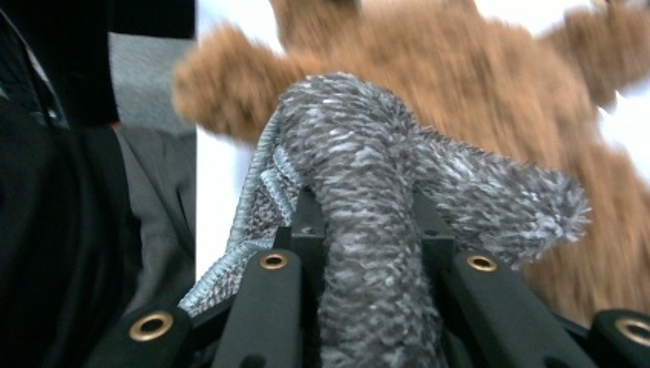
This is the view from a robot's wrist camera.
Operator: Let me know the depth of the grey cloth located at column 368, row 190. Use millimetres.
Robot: 81 mm
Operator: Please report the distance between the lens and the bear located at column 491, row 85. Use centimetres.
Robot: 15.6 cm
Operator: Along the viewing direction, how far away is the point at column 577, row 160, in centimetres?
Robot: 13.8 cm
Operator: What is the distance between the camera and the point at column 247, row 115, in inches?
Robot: 6.4 in
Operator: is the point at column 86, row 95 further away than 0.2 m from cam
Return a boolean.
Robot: true
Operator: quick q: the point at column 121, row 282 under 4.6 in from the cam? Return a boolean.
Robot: false
